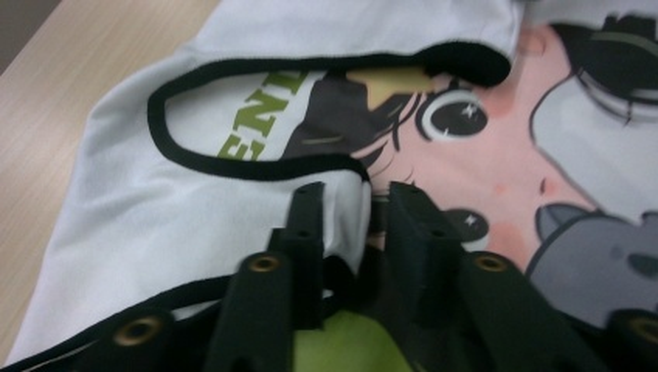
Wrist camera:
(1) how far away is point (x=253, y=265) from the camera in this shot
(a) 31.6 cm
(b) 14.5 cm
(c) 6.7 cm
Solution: c
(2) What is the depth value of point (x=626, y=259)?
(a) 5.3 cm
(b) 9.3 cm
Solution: b
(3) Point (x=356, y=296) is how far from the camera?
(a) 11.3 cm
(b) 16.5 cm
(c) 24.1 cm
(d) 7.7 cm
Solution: a
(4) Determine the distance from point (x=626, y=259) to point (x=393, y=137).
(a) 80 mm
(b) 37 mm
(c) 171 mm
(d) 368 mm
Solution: a
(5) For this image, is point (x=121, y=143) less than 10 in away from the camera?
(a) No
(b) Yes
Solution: b
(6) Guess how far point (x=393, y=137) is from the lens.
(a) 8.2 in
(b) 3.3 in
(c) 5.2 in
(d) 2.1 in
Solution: c
